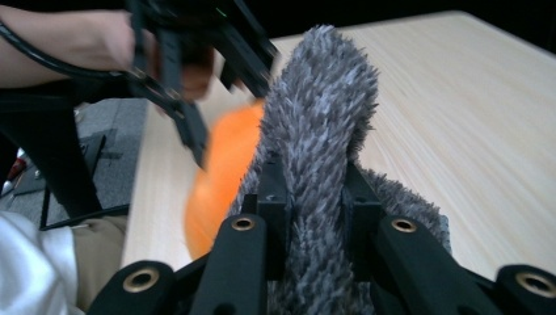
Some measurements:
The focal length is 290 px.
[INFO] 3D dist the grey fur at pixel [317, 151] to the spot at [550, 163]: 13.1 in
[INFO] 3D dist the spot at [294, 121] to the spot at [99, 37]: 10.6 in
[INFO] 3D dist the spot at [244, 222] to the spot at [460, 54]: 20.4 in
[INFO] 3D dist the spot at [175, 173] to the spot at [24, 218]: 7.9 in
